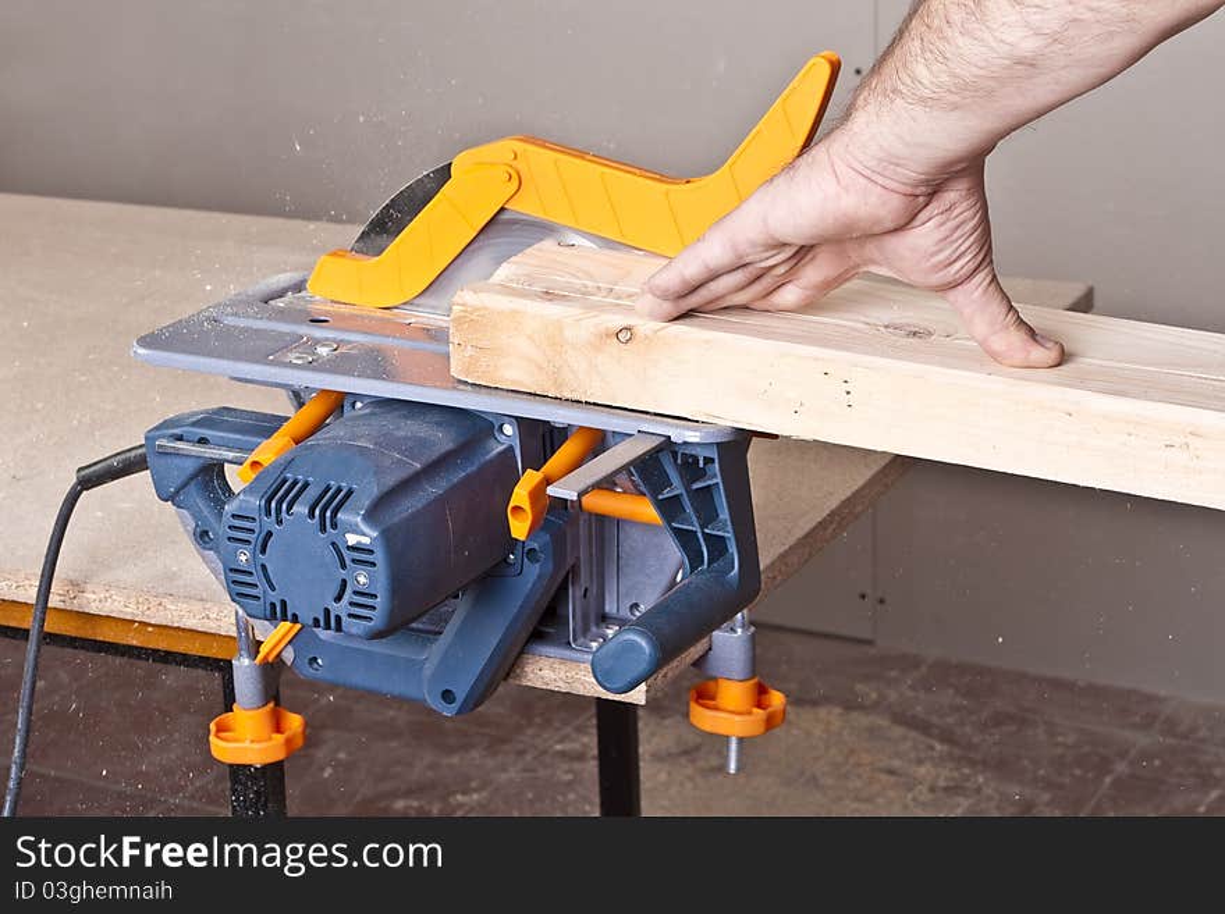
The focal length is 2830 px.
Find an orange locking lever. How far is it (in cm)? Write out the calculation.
Pixel: (293, 431)
Endpoints: (238, 477), (340, 393)
Size in the image = sqrt((340 - 238)^2 + (477 - 393)^2) = 132 px
Physical size: about 6.7 cm
Depth = focal length * physical size / size in the image = 2830 * 6.7 / 132 = 143.6 cm
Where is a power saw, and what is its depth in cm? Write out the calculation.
Pixel: (458, 465)
Endpoints: (213, 721), (837, 70)
Size in the image = sqrt((837 - 213)^2 + (721 - 70)^2) = 902 px
Physical size: about 45.4 cm
Depth = focal length * physical size / size in the image = 2830 * 45.4 / 902 = 142.4 cm
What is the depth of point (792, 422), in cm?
134.1
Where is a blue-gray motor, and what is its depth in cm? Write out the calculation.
Pixel: (370, 520)
Endpoints: (226, 584), (512, 457)
Size in the image = sqrt((512 - 226)^2 + (584 - 457)^2) = 313 px
Physical size: about 14.9 cm
Depth = focal length * physical size / size in the image = 2830 * 14.9 / 313 = 134.7 cm
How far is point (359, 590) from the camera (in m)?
1.329
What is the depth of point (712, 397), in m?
1.353
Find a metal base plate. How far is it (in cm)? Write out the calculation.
Pixel: (364, 358)
Endpoints: (142, 337), (739, 433)
Size in the image = sqrt((739 - 142)^2 + (433 - 337)^2) = 605 px
Physical size: about 31.2 cm
Depth = focal length * physical size / size in the image = 2830 * 31.2 / 605 = 145.9 cm
